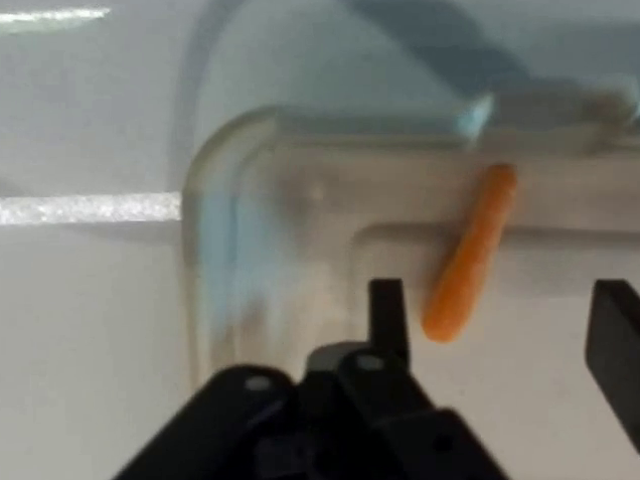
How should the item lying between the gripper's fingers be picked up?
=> Grip it gently across its narrow width.
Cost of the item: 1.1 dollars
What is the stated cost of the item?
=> The stated cost of the item is 1.1 dollars.
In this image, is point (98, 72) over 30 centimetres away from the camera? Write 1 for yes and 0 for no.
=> 0
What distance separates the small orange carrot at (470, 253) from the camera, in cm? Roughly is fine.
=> 17 centimetres
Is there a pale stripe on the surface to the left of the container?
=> Yes, there is.
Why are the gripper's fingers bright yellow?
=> They are black, not yellow.
